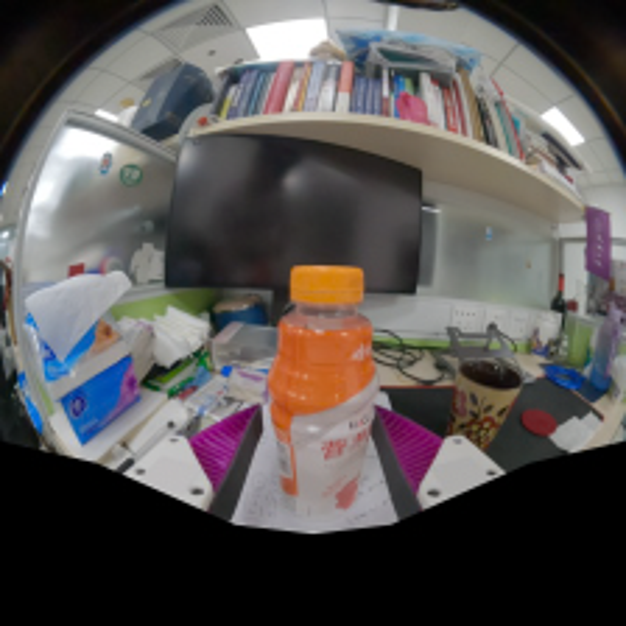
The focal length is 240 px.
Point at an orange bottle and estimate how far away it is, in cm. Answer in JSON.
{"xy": [322, 384], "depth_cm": 11.7}
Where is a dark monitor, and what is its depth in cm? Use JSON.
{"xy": [247, 210], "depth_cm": 43.9}
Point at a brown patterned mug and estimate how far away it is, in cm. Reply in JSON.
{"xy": [484, 392], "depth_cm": 18.9}
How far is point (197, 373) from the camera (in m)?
0.357
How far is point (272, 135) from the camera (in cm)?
40.5
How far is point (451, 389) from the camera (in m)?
0.389
